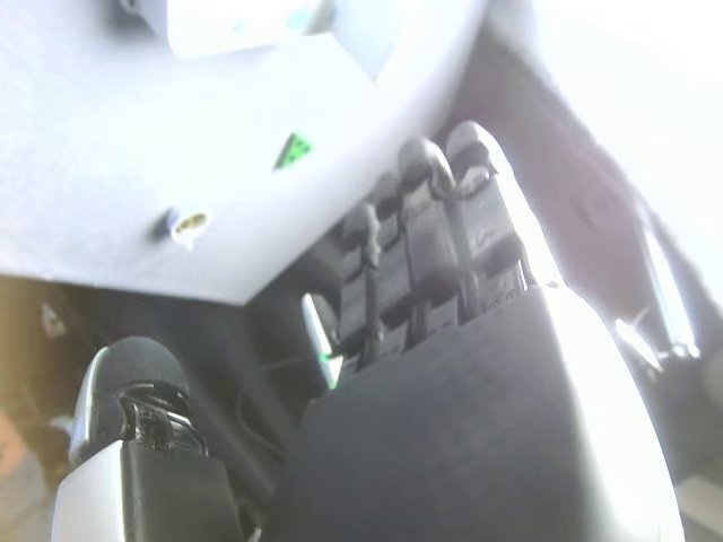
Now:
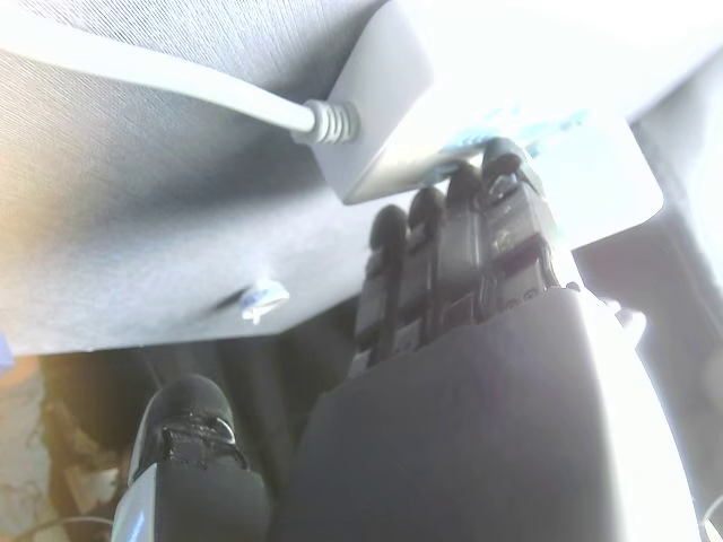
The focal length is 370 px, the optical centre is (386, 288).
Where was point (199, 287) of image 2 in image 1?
[120, 201]
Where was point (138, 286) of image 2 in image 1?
[63, 186]
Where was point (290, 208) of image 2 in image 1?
[161, 99]
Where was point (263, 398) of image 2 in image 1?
[246, 366]
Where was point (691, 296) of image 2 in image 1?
[578, 158]
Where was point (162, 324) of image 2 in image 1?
[105, 254]
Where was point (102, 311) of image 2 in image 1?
[42, 217]
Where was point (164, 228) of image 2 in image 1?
[61, 110]
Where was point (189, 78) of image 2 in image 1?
out of view
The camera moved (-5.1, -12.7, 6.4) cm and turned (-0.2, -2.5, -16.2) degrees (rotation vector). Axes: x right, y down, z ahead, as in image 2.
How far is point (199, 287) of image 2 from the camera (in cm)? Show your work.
Same point in image 1: (120, 201)
Lens distortion: small
Corrected for the turn = (120, 201) rotated by (0.2, 2.5, 16.2) degrees = (177, 135)
Disparity in y = 135 - 287 = -152 px
Pixels from centre = 135 - 288 = -153 px
Depth = (focal length * move down - pixels from centre * move ahead) / disparity = (370 * (-12.7) - (-153) * 6.4) / (-152) = (-4699 - (-979.2)) / (-152) = -3719.8 / (-152) = 24.5 cm
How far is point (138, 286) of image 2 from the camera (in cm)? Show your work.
Same point in image 1: (63, 186)
Lens distortion: small
Corrected for the turn = (63, 186) rotated by (0.2, 2.5, 16.2) degrees = (129, 107)
Disparity in y = 107 - 286 = -179 px
Pixels from centre = 107 - 288 = -181 px
Depth = (focal length * move down - pixels from centre * move ahead) / disparity = (370 * (-12.7) - (-181) * 6.4) / (-179) = (-4699 - (-1158.4)) / (-179) = -3540.6 / (-179) = 19.8 cm
